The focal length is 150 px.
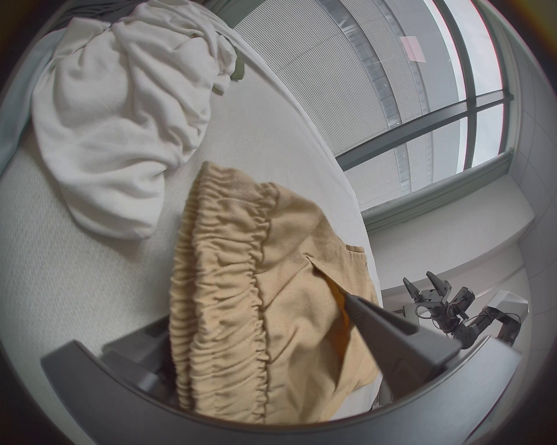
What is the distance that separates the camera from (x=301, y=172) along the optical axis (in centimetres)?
25.1

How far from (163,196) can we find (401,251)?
84.95 inches

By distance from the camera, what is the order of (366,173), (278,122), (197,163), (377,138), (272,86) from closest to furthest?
(197,163) < (278,122) < (272,86) < (377,138) < (366,173)

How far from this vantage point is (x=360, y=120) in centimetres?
98.9

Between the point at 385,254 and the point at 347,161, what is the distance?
1.26 meters

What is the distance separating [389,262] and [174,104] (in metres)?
2.14

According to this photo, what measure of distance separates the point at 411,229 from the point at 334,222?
1.95 metres

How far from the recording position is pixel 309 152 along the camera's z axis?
354 mm

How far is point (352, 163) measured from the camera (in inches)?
47.30

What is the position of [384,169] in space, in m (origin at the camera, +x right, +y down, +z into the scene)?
(1.018, -0.510, 1.211)

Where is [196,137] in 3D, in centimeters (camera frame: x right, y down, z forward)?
(-5.4, -5.6, 8.3)

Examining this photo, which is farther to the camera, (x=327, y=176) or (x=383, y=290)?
(x=383, y=290)

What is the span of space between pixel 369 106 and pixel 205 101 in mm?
1376

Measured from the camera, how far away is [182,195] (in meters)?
0.08

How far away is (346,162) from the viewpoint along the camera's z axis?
48.01 inches

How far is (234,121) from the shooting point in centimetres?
14.3

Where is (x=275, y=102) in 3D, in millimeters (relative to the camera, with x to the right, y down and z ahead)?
(-7, -286, 298)

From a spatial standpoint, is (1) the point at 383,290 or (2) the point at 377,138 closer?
(2) the point at 377,138

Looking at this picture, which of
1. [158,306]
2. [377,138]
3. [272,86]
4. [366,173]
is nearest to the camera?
[158,306]

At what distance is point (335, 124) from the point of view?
1.03 meters

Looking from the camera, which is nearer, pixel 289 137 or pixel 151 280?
pixel 151 280

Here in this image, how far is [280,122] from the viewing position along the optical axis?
268 millimetres

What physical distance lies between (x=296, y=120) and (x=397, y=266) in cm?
195.0
